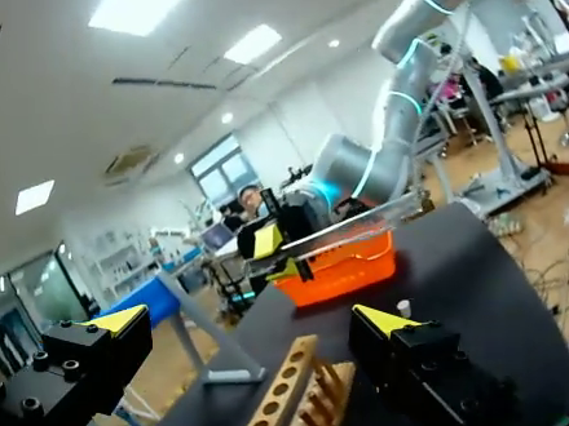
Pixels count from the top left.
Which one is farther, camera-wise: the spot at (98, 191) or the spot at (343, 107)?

The spot at (343, 107).

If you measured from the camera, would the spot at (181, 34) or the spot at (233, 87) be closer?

The spot at (181, 34).

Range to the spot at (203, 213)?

3.88 m.

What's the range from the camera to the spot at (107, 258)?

4.02 m.

